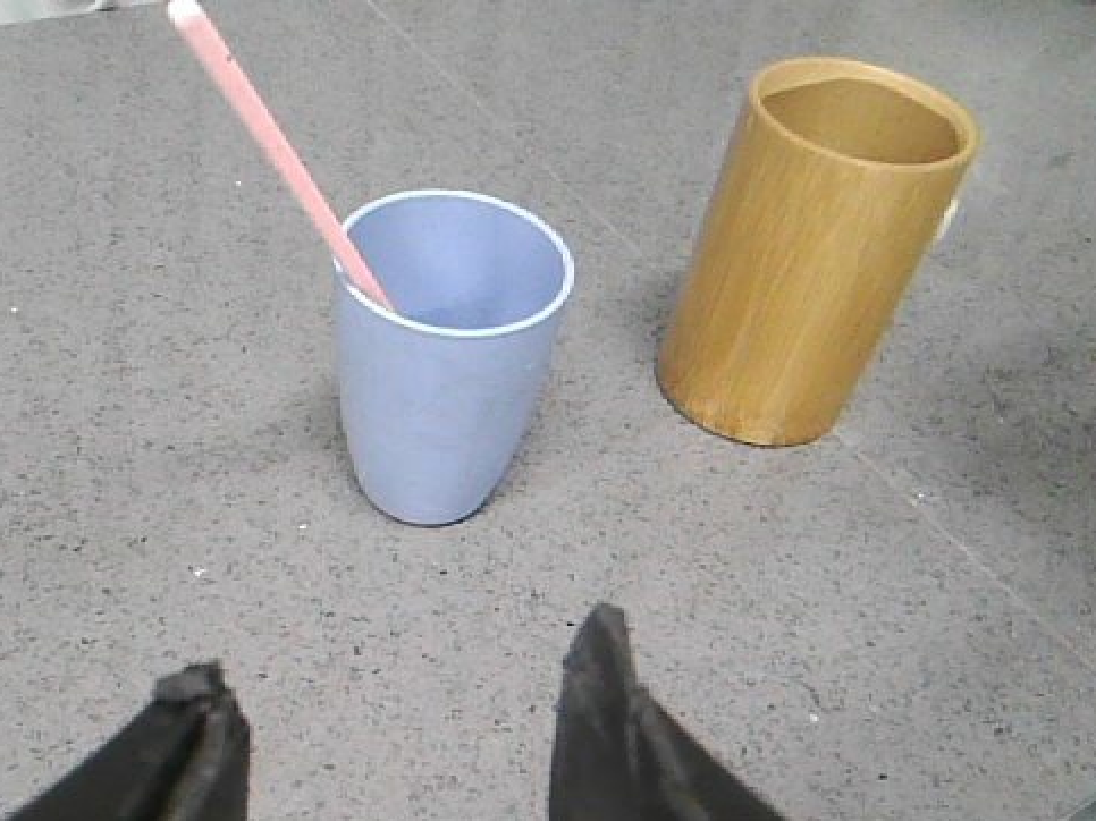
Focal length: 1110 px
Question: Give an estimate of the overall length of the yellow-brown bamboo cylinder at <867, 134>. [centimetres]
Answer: ~15 centimeters

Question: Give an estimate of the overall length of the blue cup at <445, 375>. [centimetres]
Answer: ~12 centimeters

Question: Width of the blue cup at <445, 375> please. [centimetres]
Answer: ~7 centimeters

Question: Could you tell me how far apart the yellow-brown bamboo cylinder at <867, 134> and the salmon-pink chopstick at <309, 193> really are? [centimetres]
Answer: ~25 centimeters

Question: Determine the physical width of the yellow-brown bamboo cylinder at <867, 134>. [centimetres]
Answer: ~8 centimeters

